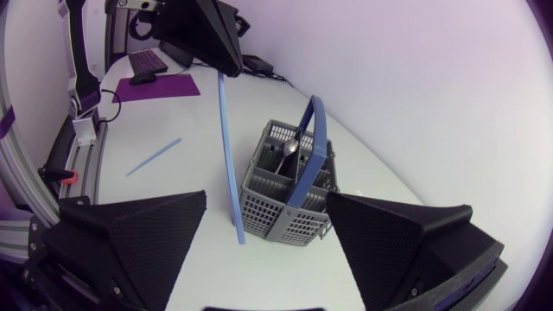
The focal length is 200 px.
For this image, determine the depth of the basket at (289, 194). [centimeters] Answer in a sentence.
The basket at (289, 194) sits 24.9 cm from the camera.
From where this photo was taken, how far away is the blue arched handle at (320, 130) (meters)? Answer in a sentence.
The distance between the lens and the blue arched handle at (320, 130) is 0.248 m.
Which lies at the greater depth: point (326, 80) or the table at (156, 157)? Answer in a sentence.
Ranking point (326, 80) and the table at (156, 157) by depth, the farther comes out as point (326, 80).
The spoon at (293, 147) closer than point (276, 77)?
Yes
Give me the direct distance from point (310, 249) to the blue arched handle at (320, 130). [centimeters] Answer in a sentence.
Taking depth into account, point (310, 249) and the blue arched handle at (320, 130) are 23.4 cm apart.
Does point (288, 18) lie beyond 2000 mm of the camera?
No
